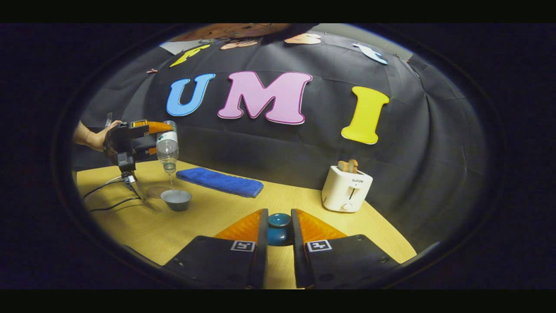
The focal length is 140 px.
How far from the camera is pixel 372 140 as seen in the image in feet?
1.564

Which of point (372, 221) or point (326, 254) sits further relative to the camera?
point (372, 221)

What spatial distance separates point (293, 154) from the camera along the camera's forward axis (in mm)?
570

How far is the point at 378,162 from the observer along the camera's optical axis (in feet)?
1.591

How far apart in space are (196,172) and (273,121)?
1.407 ft

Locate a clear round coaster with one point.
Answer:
(154, 191)

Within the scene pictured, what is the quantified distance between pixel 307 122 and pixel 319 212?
382 mm

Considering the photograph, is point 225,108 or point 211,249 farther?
point 225,108

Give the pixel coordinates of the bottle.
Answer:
(168,145)

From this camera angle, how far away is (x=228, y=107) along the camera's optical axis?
56.7cm

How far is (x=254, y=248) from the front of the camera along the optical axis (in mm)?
65

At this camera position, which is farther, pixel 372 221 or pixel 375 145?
pixel 375 145

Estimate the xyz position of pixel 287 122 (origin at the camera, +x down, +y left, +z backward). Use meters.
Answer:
(-0.171, -0.033, -0.539)

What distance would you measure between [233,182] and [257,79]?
1.748ft

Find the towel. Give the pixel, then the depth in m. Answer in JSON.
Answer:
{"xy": [219, 182], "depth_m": 0.498}

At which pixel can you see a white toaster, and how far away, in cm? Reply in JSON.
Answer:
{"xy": [345, 189], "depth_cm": 34.5}

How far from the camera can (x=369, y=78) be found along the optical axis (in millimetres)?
445

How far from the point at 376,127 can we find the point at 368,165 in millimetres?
192

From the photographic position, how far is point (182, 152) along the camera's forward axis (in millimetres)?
671

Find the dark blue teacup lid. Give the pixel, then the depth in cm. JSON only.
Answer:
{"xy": [279, 222], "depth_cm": 11.8}

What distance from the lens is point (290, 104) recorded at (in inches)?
20.74

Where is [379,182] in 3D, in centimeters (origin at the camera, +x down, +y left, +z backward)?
(11.3, -45.2, -49.3)
